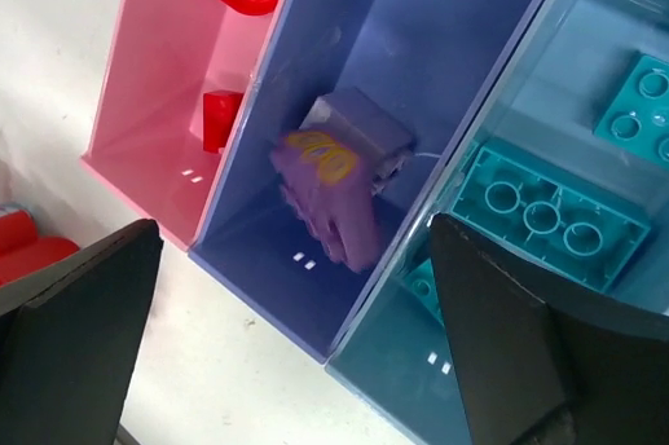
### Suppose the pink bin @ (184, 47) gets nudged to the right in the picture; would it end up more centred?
yes

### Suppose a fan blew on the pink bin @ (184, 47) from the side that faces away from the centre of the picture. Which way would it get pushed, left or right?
right

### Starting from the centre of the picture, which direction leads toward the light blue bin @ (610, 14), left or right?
right

